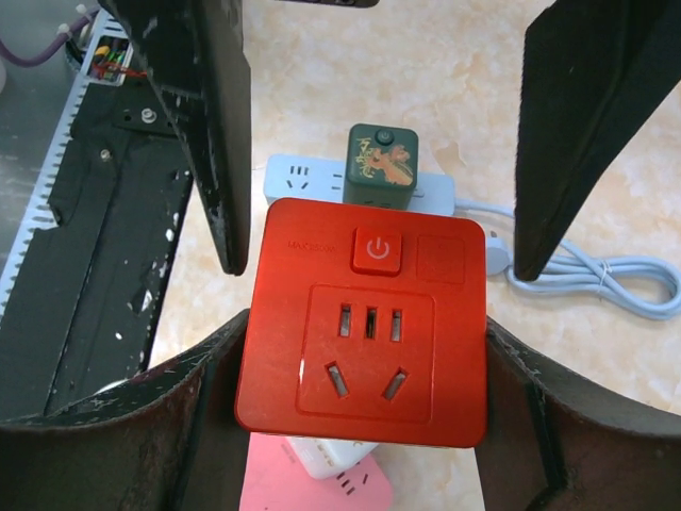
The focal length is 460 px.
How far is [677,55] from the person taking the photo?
0.085 m

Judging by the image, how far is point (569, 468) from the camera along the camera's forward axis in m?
0.067

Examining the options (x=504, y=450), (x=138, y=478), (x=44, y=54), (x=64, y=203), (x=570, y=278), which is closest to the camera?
(x=138, y=478)

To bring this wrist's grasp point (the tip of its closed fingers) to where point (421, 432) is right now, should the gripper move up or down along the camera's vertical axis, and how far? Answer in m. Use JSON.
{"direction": "down", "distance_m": 0.019}

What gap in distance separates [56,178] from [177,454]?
428mm

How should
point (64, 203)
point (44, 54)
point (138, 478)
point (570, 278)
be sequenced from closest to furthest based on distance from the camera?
point (138, 478) → point (570, 278) → point (64, 203) → point (44, 54)

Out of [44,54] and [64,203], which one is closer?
[64,203]

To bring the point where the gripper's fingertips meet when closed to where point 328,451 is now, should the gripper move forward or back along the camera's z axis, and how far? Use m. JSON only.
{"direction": "forward", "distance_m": 0.134}

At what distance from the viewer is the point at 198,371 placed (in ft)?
0.319

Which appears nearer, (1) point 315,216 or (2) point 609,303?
(1) point 315,216

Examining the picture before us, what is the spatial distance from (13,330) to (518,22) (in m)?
0.596

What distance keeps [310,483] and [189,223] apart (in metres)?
0.247

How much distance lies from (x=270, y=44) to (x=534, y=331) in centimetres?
40.0

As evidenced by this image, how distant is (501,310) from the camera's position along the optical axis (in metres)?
0.415

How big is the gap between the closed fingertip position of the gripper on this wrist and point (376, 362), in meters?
0.040

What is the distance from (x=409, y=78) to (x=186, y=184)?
256 mm

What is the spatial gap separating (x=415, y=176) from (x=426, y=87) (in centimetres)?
17.8

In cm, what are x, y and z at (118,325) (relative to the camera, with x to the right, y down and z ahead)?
(-18.4, 5.8, 39.7)

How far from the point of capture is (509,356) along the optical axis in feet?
0.336

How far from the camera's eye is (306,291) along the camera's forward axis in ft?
0.375

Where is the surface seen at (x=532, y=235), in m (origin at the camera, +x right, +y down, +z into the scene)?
(0.054, -0.006, 0.125)

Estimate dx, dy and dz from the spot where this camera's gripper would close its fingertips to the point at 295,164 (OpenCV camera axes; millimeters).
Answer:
(-48, -104, 274)

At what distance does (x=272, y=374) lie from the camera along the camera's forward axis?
10.7 cm

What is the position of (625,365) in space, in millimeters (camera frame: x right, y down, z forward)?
(262, 102, 401)

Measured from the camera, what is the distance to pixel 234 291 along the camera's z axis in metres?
0.412

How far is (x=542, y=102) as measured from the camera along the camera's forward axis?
12.2 centimetres

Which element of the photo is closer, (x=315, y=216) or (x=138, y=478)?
(x=138, y=478)
